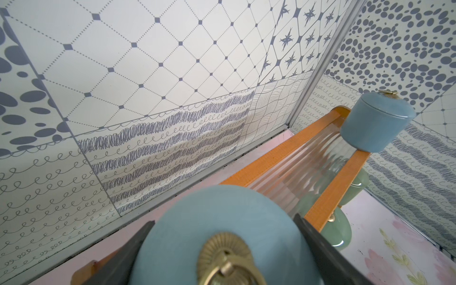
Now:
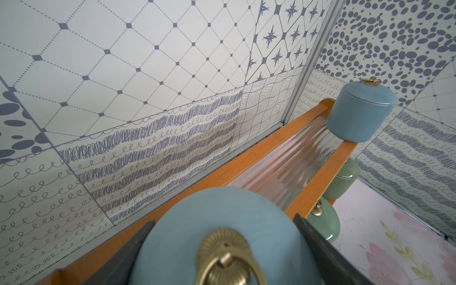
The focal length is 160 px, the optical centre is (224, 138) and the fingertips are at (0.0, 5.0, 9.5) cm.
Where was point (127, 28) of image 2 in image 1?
[155, 22]
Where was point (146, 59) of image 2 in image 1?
[169, 55]
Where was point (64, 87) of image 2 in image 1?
[89, 77]
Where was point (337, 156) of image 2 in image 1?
[351, 164]
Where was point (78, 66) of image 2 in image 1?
[105, 57]
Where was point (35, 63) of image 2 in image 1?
[66, 52]
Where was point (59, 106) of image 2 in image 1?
[83, 96]
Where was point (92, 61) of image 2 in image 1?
[118, 54]
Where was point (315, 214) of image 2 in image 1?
[328, 220]
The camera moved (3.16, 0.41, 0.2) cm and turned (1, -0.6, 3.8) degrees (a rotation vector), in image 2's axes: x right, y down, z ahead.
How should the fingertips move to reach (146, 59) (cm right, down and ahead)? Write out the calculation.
Match in image 1: (169, 55)
Lens distortion: small
Without the rotation = (169, 55) rotated by (-1, 0.6, -3.8) degrees = (166, 63)
Shift in x = 166 - 146 = 20 px
Pixels from centre = 166 - 224 = -58 px
Depth = (focal length * move right - pixels from centre * move ahead) / shift = (160 * 3.16 - (-58) * 0.2) / 20 = (505.6 - (-11.6)) / 20 = 517.2 / 20 = 25.9 cm
Right of the camera ≈ -12.6 cm
Down from the camera ≈ -11.9 cm
Offset = (right, down, depth) - fingertips = (-12.6, -11.9, 25.9) - (0.0, 5.0, 9.5) = (-12.6, -16.9, 16.4) cm
Would the fingertips close on that exact spot? no
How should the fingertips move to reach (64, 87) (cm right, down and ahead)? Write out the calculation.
Match in image 1: (89, 77)
Lens distortion: small
Without the rotation = (89, 77) rotated by (-1, 0.6, -3.8) degrees = (89, 90)
Shift in x = 89 - 64 = 25 px
Pixels from centre = 89 - 224 = -135 px
Depth = (focal length * move right - pixels from centre * move ahead) / shift = (160 * 3.16 - (-135) * 0.2) / 25 = (505.6 - (-27)) / 25 = 532.6 / 25 = 21.3 cm
Right of the camera ≈ -21.4 cm
Down from the camera ≈ -6.4 cm
Offset = (right, down, depth) - fingertips = (-21.4, -6.4, 21.3) - (0.0, 5.0, 9.5) = (-21.4, -11.4, 11.8) cm
Would the fingertips close on that exact spot? no
